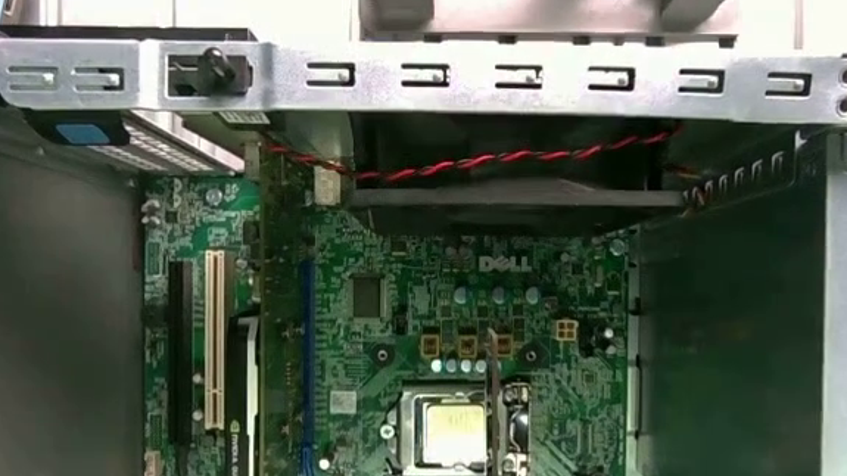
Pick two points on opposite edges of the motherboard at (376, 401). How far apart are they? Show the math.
Real size ≈ 24.1 cm
Edges: (146, 398), (623, 405)
Size in the image = √((623 − 146)² + (405 − 398)²) = 477 px
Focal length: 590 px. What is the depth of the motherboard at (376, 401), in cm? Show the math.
Distance = focal length × real size ÷ size in the image = 590 × 24.1 ÷ 477 = 29.8 cm
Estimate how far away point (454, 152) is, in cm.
15.3
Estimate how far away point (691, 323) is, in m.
0.24
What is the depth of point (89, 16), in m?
0.30
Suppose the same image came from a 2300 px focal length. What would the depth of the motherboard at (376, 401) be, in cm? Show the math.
Distance = focal length × real size ÷ size in the image = 2300 × 24.1 ÷ 477 = 116.2 cm
